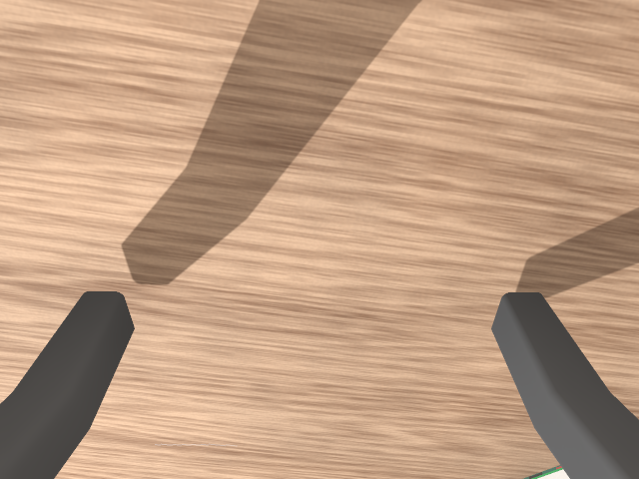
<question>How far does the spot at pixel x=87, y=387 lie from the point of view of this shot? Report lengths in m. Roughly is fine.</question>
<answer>0.09</answer>
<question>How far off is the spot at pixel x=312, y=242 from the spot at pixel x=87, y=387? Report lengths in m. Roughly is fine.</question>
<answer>0.05</answer>
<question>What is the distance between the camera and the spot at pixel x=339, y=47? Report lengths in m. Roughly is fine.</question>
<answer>0.08</answer>
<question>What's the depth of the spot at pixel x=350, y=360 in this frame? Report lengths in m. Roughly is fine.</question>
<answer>0.13</answer>
